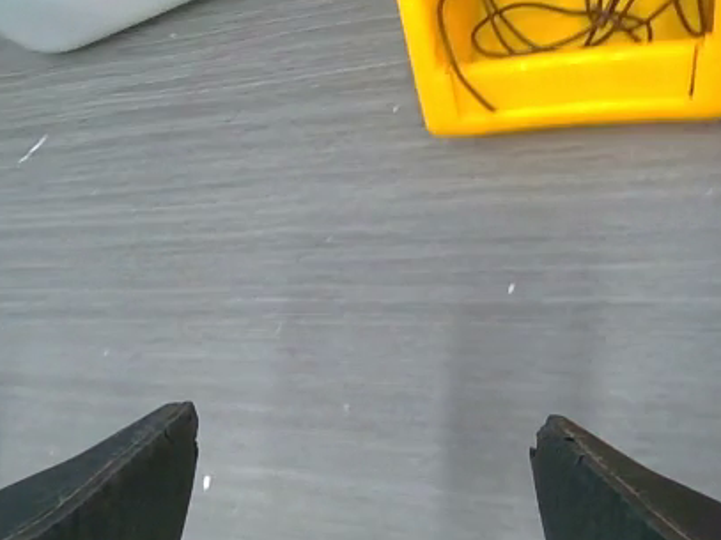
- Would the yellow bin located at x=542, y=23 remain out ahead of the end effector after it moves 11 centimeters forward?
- Yes.
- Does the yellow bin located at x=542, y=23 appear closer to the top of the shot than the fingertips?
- Yes.
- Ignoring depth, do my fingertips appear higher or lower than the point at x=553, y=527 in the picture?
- Higher.
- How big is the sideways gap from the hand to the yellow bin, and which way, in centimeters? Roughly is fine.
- Right by 8 centimeters.
